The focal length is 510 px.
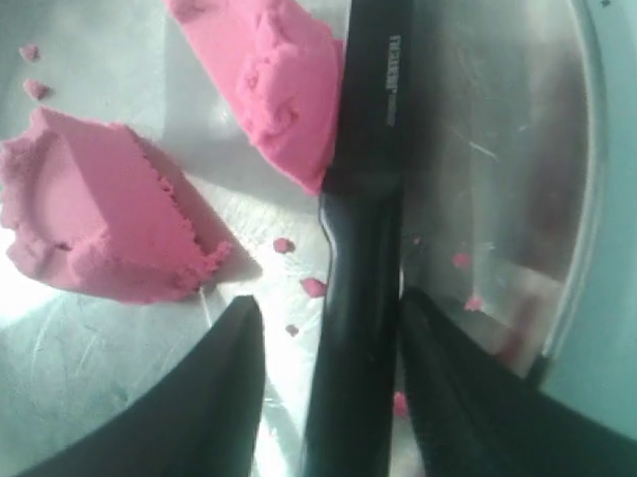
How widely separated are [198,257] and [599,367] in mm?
113

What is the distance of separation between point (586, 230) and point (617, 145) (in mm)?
23

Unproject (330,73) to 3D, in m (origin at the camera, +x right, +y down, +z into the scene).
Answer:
(0.003, -0.043, 0.132)

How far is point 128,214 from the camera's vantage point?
0.151 m

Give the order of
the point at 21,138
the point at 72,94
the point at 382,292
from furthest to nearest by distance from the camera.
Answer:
1. the point at 72,94
2. the point at 21,138
3. the point at 382,292

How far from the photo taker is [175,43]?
7.36 inches

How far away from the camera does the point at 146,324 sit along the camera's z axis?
166mm

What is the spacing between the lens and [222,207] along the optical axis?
164 mm

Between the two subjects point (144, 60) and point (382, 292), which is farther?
point (144, 60)

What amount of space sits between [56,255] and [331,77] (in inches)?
3.58

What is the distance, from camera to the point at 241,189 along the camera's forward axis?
162mm

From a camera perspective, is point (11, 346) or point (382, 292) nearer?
point (382, 292)

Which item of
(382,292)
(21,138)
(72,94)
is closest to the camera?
(382,292)

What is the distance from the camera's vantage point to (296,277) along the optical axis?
0.487 ft

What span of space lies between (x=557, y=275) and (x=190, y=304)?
10.5 cm

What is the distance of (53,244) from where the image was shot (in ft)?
0.480

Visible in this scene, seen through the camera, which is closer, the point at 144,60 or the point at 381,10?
the point at 381,10

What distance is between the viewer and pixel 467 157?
137 mm

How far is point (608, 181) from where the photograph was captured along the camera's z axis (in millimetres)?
124

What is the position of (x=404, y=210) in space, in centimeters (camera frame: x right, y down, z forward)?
(2.4, -0.8, 14.1)

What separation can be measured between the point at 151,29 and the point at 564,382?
18.1 centimetres

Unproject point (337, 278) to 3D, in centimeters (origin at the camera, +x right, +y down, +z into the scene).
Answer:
(0.4, 0.9, 11.9)

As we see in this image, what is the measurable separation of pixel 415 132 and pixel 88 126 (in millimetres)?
103
